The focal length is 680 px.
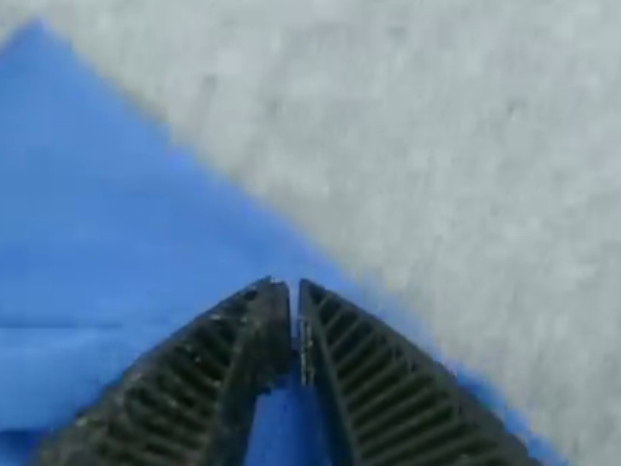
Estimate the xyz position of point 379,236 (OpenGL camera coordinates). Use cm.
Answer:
(1.9, -0.1, -18.2)

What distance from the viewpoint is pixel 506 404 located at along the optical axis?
0.599ft

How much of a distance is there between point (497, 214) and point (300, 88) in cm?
6.5

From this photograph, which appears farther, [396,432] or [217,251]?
[217,251]

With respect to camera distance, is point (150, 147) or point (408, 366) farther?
point (150, 147)

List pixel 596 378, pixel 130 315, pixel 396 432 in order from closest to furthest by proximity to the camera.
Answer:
pixel 396 432 < pixel 130 315 < pixel 596 378

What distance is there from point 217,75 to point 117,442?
0.113 metres

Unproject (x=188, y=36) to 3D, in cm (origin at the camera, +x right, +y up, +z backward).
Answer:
(-3.3, 5.3, -18.1)

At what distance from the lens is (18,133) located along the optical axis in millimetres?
167

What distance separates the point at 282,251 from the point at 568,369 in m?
0.086

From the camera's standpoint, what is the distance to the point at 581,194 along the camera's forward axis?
19.6cm

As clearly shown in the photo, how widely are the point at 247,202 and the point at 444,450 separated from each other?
9.8 centimetres

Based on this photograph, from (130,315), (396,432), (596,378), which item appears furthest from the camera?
(596,378)

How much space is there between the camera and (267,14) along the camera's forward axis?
7.32 inches

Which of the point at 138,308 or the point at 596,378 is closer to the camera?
the point at 138,308

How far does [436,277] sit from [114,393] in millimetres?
104

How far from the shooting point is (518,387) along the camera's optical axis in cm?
18.4

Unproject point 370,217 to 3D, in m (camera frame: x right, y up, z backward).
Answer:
(0.016, 0.004, -0.182)

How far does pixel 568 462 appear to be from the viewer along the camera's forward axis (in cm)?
18.4

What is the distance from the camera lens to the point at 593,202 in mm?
196

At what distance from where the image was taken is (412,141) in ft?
0.617

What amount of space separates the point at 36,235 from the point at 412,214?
0.314ft

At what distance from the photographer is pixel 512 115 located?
19.5 cm
